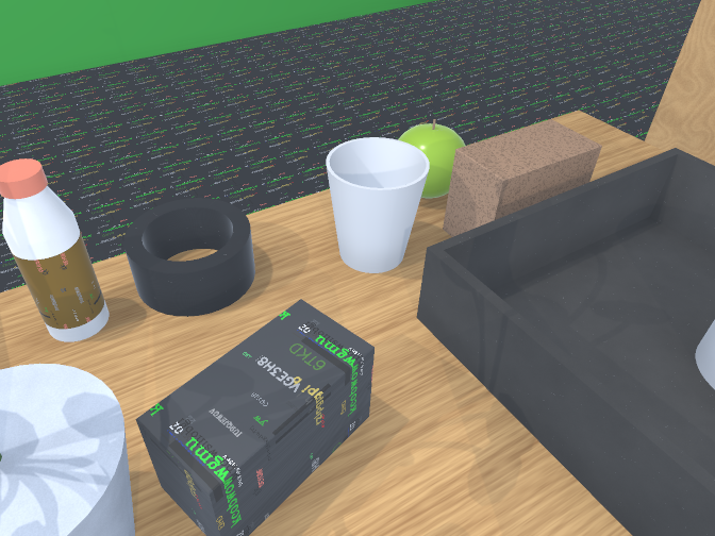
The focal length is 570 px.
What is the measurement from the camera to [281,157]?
8.227 feet

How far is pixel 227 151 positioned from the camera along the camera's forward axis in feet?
8.326

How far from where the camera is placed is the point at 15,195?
359mm

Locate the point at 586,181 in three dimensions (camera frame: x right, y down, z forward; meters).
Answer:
(0.215, -0.082, 0.543)

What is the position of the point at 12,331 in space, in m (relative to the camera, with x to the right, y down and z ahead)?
(-0.280, 0.051, 0.445)

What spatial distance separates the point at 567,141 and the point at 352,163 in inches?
7.76

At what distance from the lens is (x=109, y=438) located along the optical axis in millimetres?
263

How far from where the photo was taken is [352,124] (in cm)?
276.8

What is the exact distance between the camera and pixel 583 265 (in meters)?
0.529

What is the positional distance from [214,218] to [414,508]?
29.9 centimetres

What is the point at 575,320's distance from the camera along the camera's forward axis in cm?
47.4

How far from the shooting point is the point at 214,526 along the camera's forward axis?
0.302m

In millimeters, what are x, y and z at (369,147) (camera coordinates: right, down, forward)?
(11, -109, 509)

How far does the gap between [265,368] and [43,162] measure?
2.533m

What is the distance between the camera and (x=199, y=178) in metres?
2.361
